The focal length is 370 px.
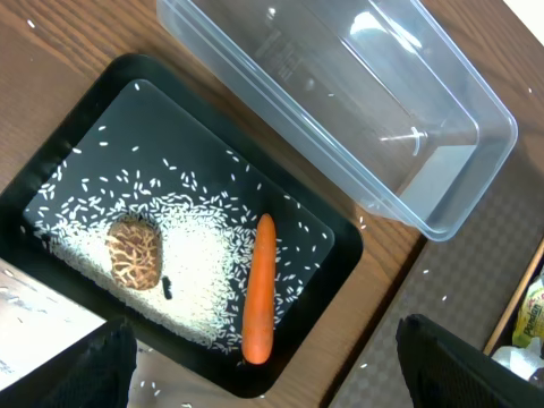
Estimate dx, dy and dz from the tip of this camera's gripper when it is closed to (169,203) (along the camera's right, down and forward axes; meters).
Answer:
(-0.091, -0.034, 0.237)

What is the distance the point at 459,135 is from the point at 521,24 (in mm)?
199

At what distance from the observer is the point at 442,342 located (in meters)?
0.076

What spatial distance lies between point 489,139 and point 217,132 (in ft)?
0.820

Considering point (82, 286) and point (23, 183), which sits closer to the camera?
point (23, 183)

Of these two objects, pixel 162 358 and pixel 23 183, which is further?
pixel 162 358

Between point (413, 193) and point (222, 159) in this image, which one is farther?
point (413, 193)

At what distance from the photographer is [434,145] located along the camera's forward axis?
0.401m

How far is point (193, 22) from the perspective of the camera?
257 mm

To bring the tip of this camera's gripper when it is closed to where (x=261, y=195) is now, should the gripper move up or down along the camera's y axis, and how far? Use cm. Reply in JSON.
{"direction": "up", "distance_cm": 4.2}

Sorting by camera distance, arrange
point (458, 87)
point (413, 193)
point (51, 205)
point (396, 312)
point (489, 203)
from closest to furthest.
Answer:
point (51, 205) < point (458, 87) < point (413, 193) < point (396, 312) < point (489, 203)

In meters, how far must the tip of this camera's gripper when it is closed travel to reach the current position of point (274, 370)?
0.273

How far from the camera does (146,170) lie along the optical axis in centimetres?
32.5

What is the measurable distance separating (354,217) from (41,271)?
0.293m

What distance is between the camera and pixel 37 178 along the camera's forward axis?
29.1 cm

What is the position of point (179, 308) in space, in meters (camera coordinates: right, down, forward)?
(-0.085, 0.097, 0.339)

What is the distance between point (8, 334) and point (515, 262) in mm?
550

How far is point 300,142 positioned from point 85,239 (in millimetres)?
204

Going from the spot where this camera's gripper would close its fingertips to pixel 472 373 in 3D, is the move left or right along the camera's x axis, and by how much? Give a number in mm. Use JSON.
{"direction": "right", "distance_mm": 37}

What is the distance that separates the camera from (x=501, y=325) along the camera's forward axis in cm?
45.6

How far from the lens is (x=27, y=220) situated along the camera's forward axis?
0.983 feet

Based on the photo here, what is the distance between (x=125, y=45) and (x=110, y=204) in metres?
0.138

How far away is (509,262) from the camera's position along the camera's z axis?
45.7 cm

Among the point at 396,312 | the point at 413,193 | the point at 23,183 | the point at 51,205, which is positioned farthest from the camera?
the point at 396,312

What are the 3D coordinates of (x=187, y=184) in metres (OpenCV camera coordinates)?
(-0.077, -0.018, 0.336)

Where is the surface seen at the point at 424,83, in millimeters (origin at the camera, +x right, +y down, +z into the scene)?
(144, -114, 347)

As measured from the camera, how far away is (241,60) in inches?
10.02
